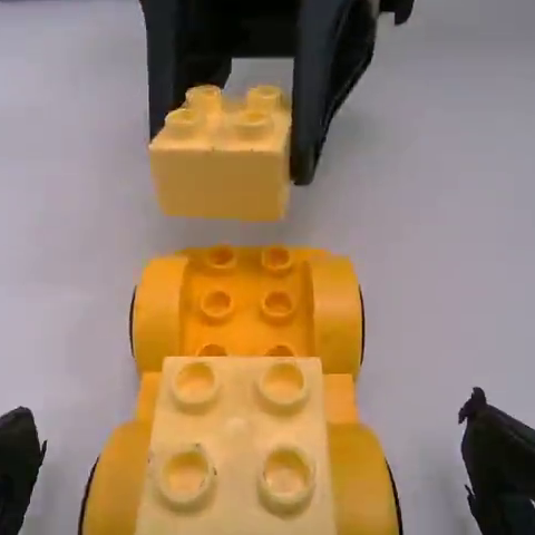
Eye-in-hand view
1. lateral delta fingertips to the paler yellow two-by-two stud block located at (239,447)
0.002 metres left
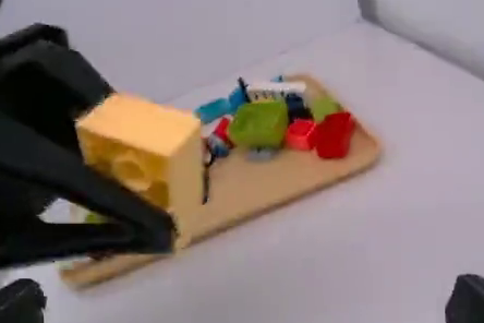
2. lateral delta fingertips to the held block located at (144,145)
0.029 metres left
